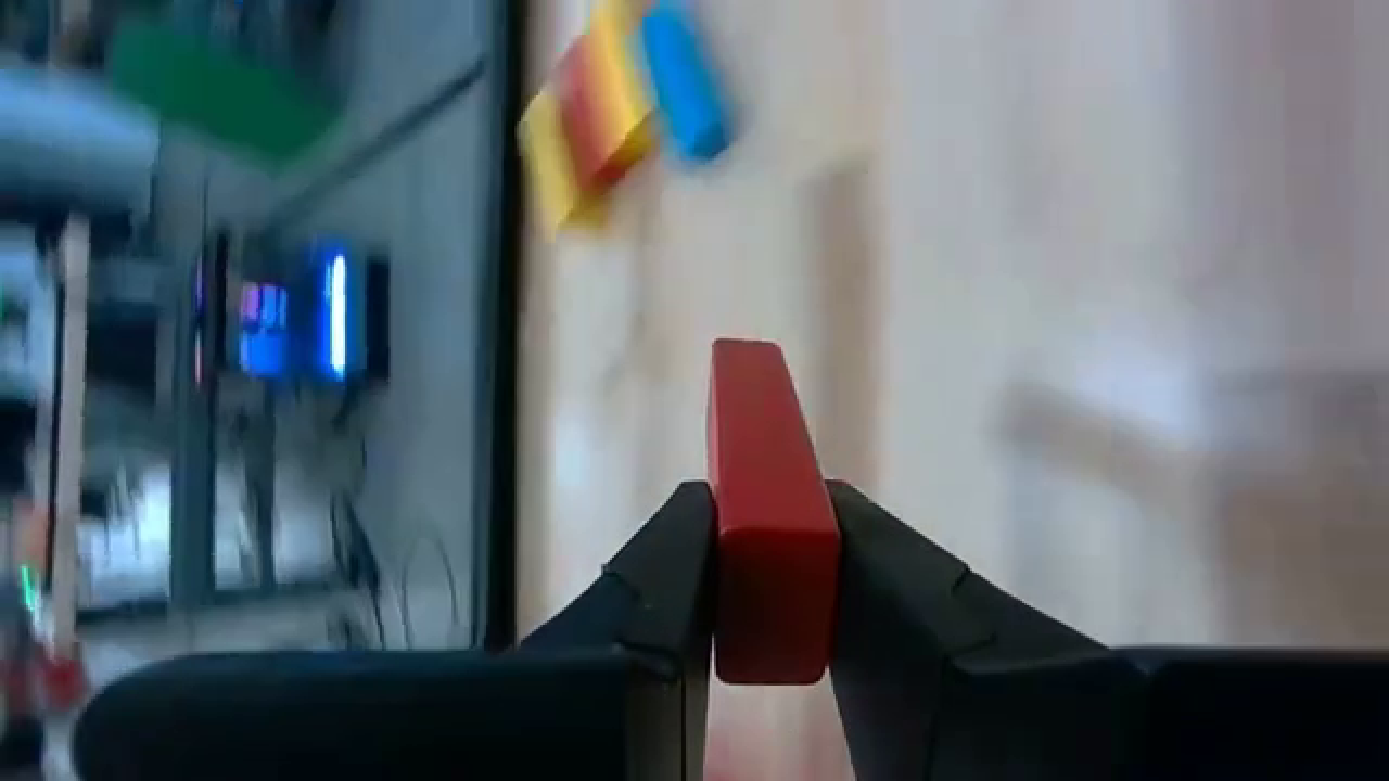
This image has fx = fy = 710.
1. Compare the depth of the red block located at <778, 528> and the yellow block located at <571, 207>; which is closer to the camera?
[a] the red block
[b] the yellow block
[a] the red block
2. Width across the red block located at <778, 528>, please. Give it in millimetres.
14 millimetres.
